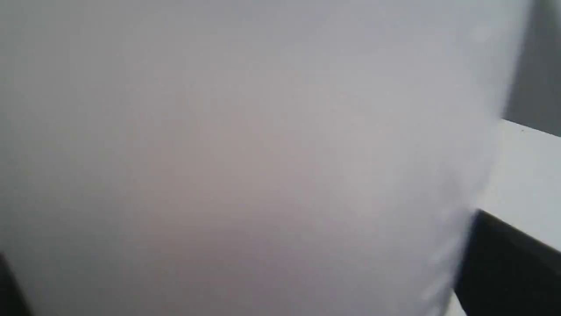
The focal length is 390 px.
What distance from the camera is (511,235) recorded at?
0.280 ft

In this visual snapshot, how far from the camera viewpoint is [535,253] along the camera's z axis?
79 millimetres

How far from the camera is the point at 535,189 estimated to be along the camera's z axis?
9.15 inches
